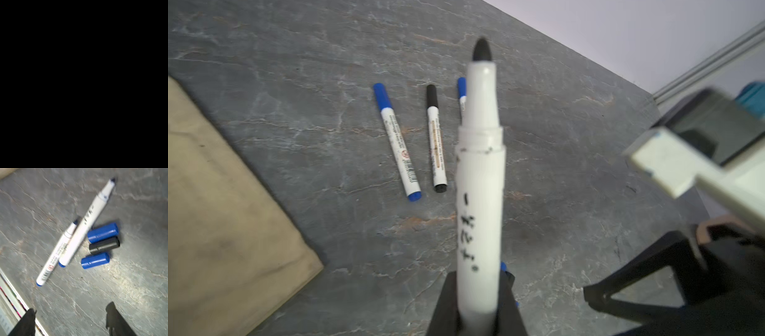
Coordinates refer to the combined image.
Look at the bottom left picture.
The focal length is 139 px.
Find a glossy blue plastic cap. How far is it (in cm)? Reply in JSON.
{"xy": [103, 232], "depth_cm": 15.6}
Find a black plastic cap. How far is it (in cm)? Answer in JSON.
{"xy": [104, 245], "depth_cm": 15.8}
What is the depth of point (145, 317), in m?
0.16
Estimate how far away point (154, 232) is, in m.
0.14
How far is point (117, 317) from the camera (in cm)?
8.1
